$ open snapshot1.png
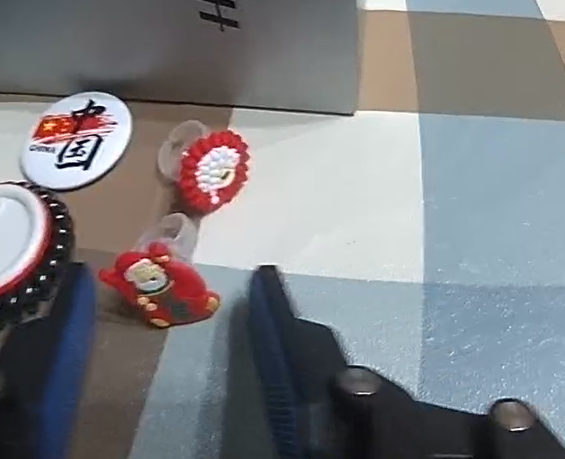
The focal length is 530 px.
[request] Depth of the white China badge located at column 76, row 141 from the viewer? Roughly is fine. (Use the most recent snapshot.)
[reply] ~0.17m.
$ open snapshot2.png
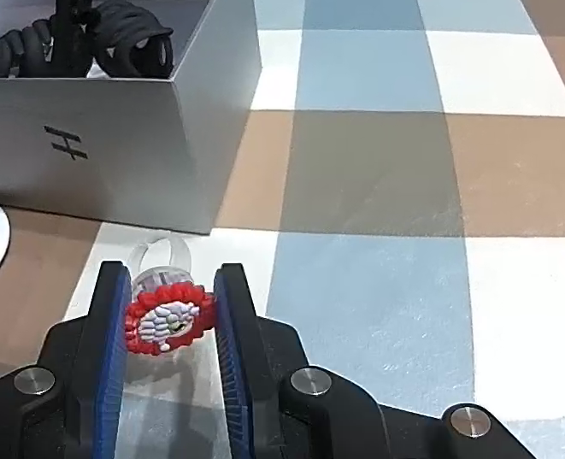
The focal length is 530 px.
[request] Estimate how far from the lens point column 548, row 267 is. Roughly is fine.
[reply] ~0.16m.
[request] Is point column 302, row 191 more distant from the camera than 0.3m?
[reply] No.
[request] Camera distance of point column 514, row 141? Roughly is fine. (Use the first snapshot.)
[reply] ~0.16m.
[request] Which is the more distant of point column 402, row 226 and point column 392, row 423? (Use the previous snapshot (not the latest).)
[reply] Point column 402, row 226.
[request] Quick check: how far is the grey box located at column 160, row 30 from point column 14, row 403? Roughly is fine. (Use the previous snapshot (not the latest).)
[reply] ~0.12m.
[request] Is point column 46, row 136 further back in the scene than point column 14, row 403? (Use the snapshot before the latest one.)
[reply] Yes.
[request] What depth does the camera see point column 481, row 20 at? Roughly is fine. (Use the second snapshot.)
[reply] ~0.25m.
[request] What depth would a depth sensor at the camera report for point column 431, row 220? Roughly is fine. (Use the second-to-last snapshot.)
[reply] ~0.15m.
